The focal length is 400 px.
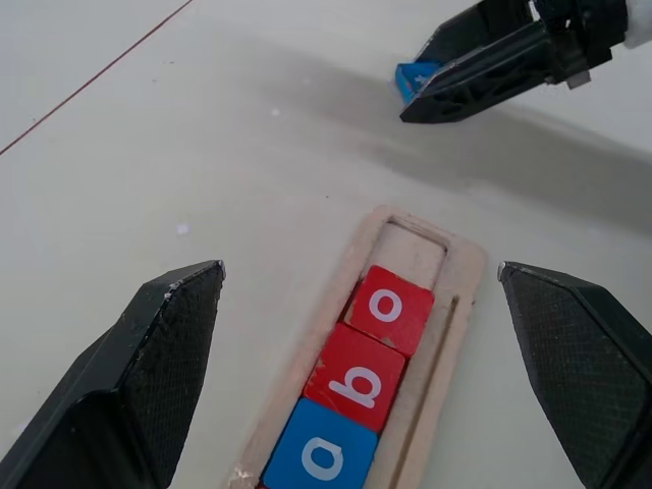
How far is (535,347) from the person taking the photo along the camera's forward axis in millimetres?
85

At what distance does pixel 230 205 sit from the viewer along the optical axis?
181 millimetres

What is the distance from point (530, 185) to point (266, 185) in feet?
0.472

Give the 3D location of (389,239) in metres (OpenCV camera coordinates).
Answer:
(0.030, -0.003, 0.187)

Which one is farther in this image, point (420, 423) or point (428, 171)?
point (428, 171)

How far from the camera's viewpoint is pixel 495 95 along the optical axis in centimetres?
20.4

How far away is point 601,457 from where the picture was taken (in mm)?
64

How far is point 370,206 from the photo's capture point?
195 mm

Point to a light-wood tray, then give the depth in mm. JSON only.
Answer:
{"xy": [460, 306], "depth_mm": 175}

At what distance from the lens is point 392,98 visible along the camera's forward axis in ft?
0.768

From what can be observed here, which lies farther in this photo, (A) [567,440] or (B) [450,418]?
(B) [450,418]

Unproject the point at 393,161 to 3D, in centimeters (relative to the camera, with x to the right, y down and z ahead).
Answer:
(3.7, -4.5, 21.1)

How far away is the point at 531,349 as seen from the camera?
8.6 cm

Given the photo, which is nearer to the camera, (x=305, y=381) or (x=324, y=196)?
(x=305, y=381)

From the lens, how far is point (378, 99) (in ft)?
0.759

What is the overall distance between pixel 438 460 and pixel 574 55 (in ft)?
0.589

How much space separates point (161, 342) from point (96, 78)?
7.82 inches

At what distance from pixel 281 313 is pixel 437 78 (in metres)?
0.151
